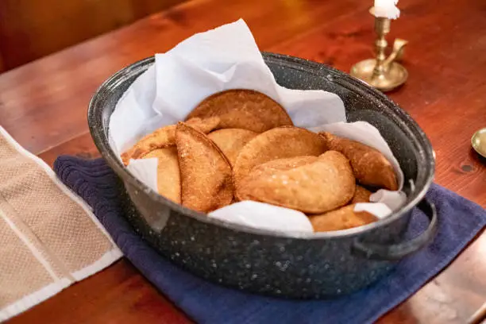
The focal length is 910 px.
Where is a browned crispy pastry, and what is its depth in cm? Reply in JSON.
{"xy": [301, 183], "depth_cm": 91.0}
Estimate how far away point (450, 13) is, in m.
1.459
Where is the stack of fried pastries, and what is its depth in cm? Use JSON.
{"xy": [262, 161], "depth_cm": 99.2}
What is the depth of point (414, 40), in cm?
138.7
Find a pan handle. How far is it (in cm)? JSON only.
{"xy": [402, 246], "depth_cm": 85.7}
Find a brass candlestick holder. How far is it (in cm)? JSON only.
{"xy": [382, 63], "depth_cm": 128.1}
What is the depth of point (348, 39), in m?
1.386
